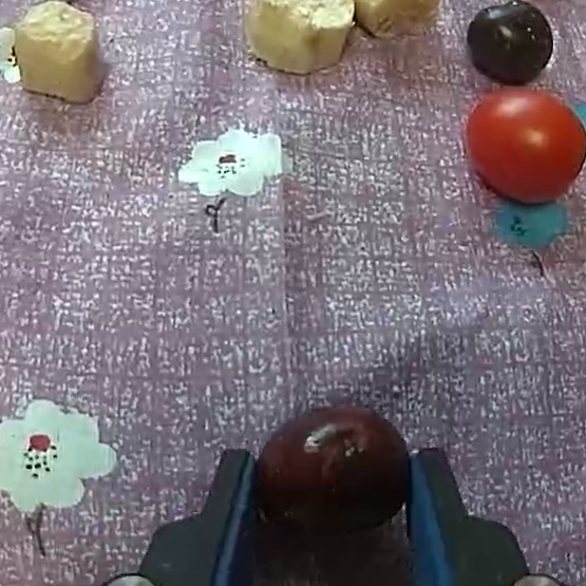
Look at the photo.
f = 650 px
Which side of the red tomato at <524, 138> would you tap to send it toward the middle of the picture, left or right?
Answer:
right
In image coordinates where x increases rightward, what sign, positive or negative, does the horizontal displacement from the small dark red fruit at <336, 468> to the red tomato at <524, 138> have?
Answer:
positive
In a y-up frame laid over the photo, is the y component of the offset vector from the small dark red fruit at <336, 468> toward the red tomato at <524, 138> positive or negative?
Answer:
positive
